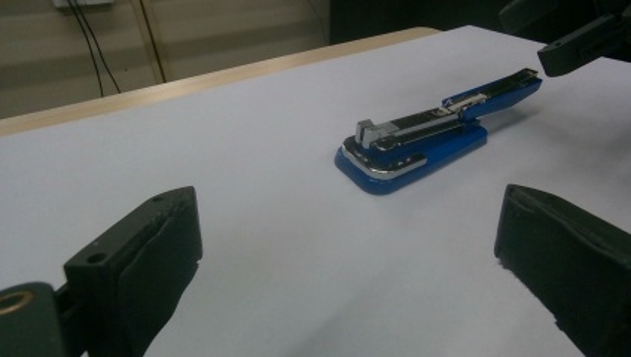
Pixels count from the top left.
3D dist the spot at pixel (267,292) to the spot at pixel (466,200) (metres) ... 0.149
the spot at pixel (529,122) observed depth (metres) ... 0.311
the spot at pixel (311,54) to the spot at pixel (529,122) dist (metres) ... 0.336
